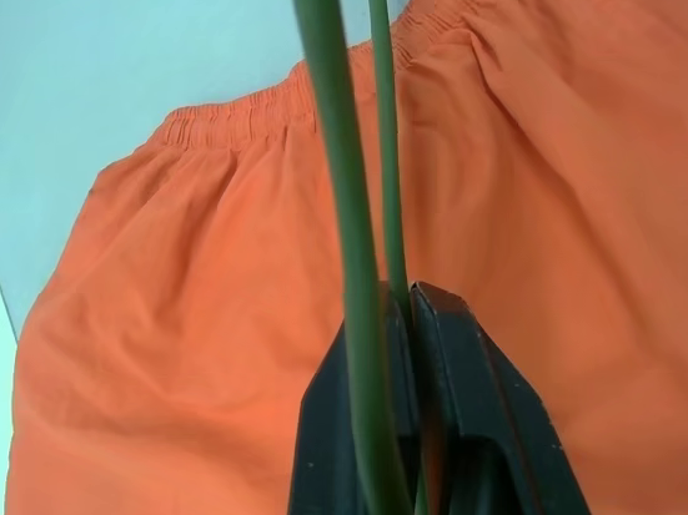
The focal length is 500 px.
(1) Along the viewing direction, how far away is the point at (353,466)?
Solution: 0.060 m
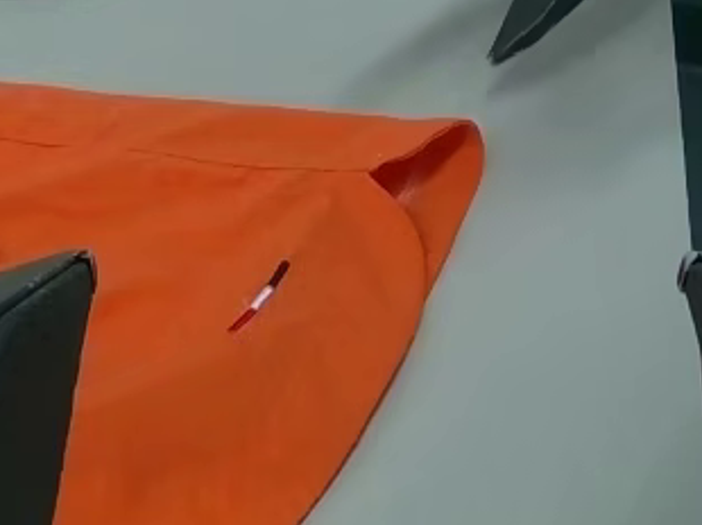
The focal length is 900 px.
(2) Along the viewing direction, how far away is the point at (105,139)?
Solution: 0.380 m
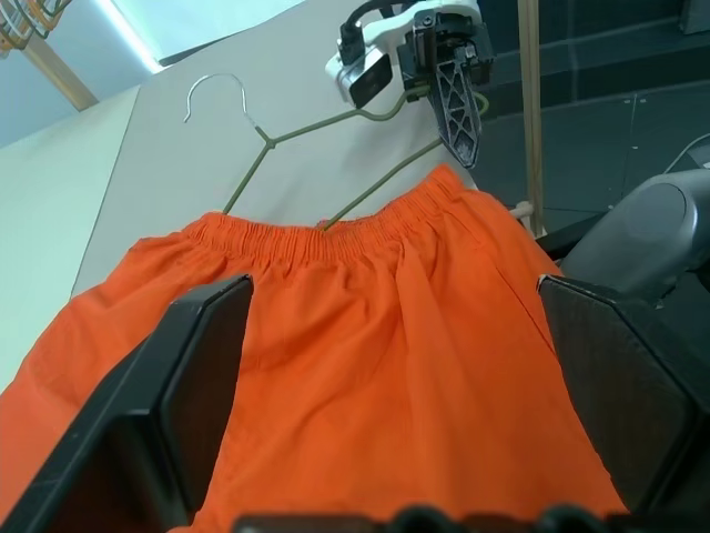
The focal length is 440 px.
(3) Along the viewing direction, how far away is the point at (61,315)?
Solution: 0.329 m
